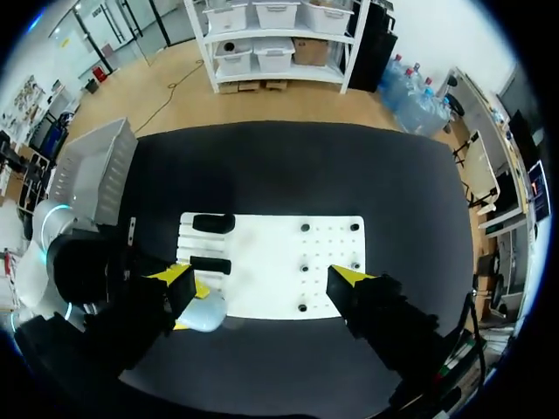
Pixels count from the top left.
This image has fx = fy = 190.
depth difference (the spot at 399,128 farther than the board located at 271,289) (m): 0.99
proximity winner the spot at 286,97 vs the case located at 208,312: case located at 208,312
the spot at 194,100 camera range (m): 1.42
more distant: the spot at 137,102 or the spot at 333,115: spot at 137,102
the case located at 208,312 distance from the spot at 410,106 (m): 1.73
